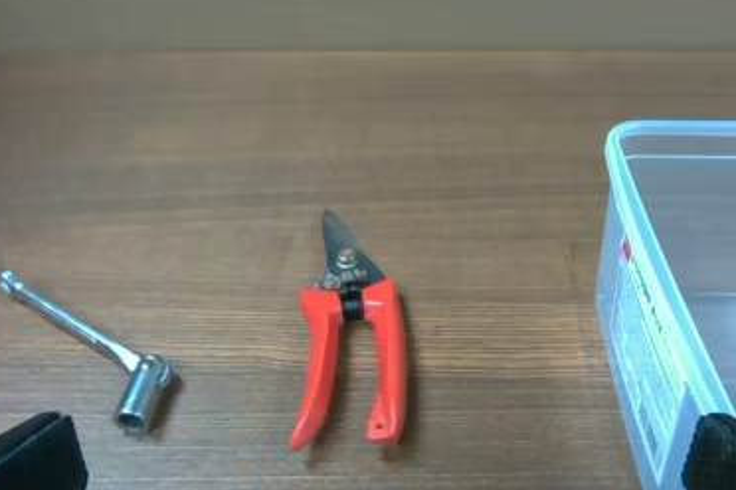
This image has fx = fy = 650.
Quick one: fingertip distance to the printed label at (645, 326), in centimetres?
About 15.4cm
How far ahead, along the approach direction, is the red pliers at (355, 293) from the gripper fingers, in centimetres?
About 21.7cm
My fingers vs the red pliers at (355, 293): how far apart, left to right, in centimetres?
Left 1.9cm
